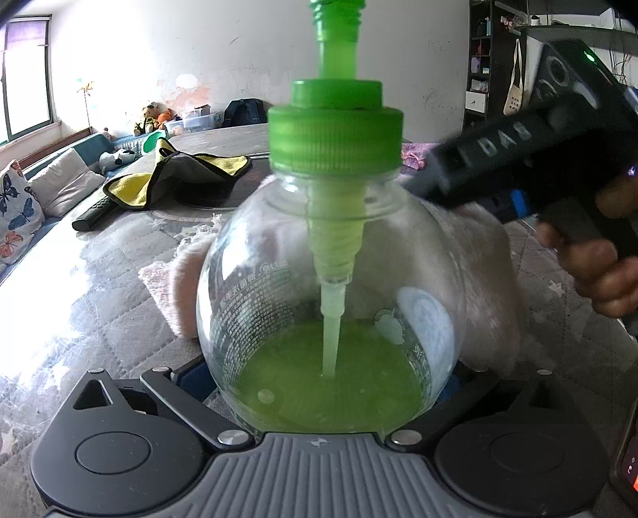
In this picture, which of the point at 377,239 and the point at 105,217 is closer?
the point at 377,239

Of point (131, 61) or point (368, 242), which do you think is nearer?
point (368, 242)

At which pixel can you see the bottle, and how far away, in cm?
[319,303], 8.0 cm

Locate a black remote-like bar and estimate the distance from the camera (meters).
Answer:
(95, 211), 0.328 meters

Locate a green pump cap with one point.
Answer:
(335, 136)

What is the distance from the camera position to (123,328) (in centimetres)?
17.9

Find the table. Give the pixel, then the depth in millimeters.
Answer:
(99,311), 192 millimeters

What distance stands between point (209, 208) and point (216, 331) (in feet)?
0.955

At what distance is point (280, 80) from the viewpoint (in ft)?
6.442

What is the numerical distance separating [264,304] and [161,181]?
1.132ft

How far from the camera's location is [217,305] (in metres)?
0.086

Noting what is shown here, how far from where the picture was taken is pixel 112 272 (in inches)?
9.25

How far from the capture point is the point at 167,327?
0.600 feet

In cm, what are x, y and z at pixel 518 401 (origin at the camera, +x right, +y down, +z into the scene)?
(5.6, 3.5, 6.4)

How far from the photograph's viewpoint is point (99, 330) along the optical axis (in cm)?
17.6

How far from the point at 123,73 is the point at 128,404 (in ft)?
9.714

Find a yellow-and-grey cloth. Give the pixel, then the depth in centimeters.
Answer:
[175, 175], 34.8 centimeters

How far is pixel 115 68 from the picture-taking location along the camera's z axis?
162.7cm

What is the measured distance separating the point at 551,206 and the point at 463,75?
100.88 inches

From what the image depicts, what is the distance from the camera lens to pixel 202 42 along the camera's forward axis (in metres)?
1.676

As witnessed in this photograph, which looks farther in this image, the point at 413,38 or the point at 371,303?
the point at 413,38

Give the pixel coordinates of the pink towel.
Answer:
(478, 275)

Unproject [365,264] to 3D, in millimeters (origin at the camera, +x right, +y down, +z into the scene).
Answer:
(12, -3, 79)
